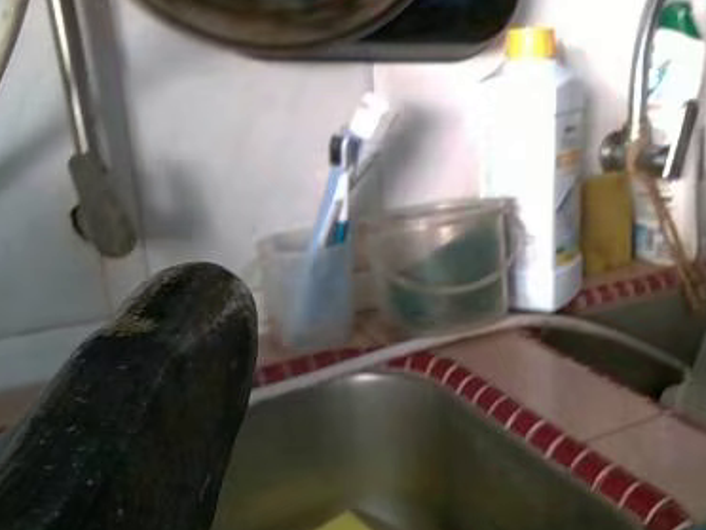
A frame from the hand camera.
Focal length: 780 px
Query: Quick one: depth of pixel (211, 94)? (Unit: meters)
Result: 0.556 meters
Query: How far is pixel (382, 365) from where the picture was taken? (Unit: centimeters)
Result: 54.9 centimeters
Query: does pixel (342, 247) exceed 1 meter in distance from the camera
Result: no
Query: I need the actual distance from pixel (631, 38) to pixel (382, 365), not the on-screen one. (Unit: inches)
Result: 15.9 inches
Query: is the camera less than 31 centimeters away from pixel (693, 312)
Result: no
